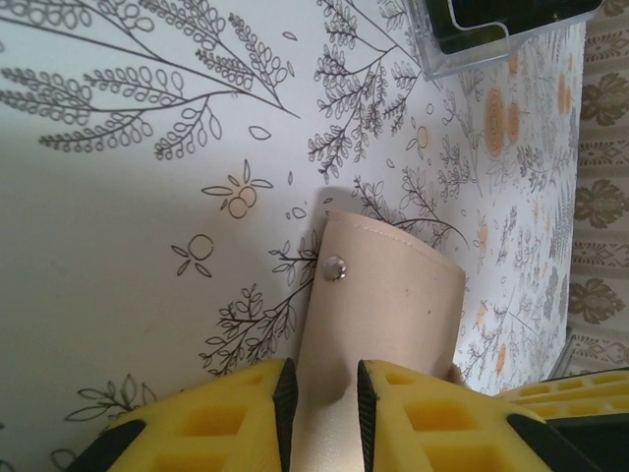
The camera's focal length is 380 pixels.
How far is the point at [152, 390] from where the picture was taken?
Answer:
7.5 cm
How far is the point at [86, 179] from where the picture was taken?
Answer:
6.4 cm
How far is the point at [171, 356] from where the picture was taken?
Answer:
7.8 cm
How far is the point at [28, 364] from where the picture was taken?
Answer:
5.9 cm
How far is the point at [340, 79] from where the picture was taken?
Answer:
11.3 cm
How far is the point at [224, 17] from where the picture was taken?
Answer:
8.2 cm
